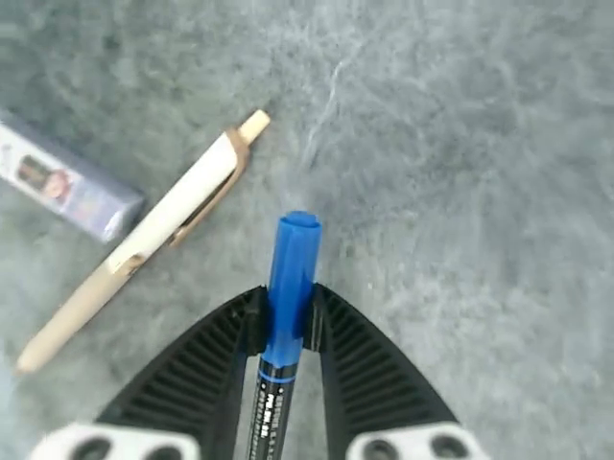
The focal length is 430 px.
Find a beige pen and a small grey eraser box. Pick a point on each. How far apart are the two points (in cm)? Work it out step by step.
Beige pen: at (197, 192), depth ≈ 14.9 cm
Small grey eraser box: at (62, 181), depth ≈ 14.9 cm
Gap in the image plane ≈ 4.6 cm
Depth gap = 14.9 - 14.9 = 0.0 cm
Straight-line distance = √(gap in the image plane² + depth gap²) = √(4.6² + 0.0²) = 4.6 cm
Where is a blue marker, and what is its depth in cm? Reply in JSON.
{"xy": [299, 230], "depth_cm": 12.0}
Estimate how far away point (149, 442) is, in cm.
7.6
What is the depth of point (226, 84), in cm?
15.1
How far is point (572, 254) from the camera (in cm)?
15.0
